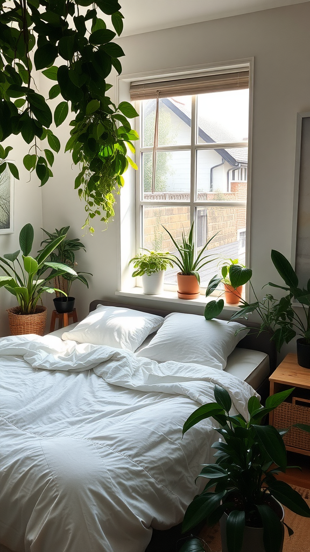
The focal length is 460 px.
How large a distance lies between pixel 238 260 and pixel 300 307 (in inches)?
26.0

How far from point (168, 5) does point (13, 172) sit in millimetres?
2871

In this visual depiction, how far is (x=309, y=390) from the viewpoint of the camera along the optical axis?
2.89 m

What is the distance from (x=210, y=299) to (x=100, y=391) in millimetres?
1375

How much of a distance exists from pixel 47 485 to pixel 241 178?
8.47ft

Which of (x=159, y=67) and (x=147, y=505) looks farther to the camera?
(x=159, y=67)

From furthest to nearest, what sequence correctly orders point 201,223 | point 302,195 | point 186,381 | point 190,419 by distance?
point 201,223 > point 302,195 > point 186,381 > point 190,419

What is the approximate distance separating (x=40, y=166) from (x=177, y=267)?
328 cm

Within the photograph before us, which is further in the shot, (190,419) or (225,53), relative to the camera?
(225,53)

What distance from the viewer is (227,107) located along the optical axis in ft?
11.4

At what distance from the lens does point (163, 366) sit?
273cm

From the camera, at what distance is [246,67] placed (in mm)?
3238

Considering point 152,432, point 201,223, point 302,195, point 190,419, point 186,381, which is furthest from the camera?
point 201,223

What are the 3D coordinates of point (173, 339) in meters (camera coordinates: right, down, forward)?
(0.12, 0.42, 3.06)

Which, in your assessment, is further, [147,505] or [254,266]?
[254,266]

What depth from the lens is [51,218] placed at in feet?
13.9

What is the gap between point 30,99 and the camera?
0.58 metres

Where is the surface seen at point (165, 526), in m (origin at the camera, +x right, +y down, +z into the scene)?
(0.04, 0.97, 1.77)

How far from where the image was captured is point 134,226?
158 inches

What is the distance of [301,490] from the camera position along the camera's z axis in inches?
101

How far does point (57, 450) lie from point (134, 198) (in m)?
2.55

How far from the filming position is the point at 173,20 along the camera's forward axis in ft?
10.8

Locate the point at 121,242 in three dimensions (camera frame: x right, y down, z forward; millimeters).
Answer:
(-285, -280, 3859)
